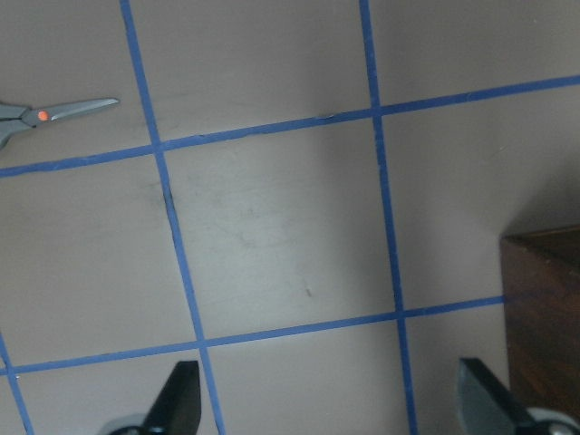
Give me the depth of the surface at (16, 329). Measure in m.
0.501 m
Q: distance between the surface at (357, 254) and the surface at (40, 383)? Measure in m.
0.421 m
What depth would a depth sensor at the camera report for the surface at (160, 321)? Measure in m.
0.500 m
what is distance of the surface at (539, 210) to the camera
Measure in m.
0.474 m
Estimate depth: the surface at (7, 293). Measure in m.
0.491 m
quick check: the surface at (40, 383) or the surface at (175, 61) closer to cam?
the surface at (175, 61)
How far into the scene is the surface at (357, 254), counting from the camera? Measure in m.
0.484 m
